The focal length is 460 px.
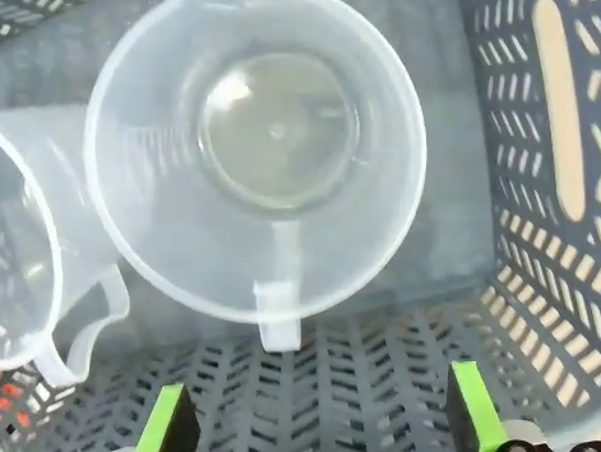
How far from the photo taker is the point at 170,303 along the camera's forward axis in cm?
25.4

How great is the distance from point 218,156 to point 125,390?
13.1 cm

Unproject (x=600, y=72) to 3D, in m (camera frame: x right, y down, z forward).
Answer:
(0.095, -0.050, 0.120)

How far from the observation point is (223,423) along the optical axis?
0.601ft

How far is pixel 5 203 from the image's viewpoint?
185 millimetres

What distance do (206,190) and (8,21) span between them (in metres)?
0.146

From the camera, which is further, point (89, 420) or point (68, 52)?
point (68, 52)

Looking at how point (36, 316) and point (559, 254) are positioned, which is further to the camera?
point (559, 254)

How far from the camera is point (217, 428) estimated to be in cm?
18.2

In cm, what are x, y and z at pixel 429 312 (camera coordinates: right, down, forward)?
(6.9, 4.5, 23.7)

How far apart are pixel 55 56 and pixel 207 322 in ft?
0.572

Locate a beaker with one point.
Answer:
[262,148]

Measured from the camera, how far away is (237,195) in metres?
0.238

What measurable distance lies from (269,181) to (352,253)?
4.12 inches

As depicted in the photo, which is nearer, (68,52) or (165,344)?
(68,52)

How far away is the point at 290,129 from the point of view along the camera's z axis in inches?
9.07

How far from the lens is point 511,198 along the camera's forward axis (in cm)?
21.5

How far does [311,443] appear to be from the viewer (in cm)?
16.3
